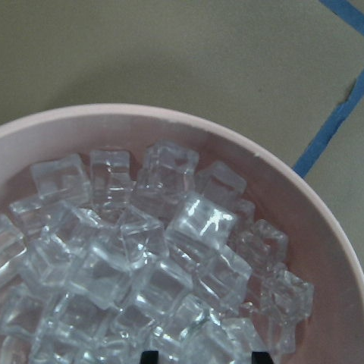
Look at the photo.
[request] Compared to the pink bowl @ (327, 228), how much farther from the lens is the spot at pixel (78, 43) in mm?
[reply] 78 mm
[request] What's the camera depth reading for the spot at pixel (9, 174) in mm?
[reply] 160 mm
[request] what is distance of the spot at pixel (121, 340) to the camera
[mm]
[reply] 170 mm
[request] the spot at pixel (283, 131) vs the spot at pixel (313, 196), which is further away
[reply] the spot at pixel (283, 131)
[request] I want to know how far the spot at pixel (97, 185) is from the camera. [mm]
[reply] 179 mm
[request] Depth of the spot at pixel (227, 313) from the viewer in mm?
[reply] 178 mm
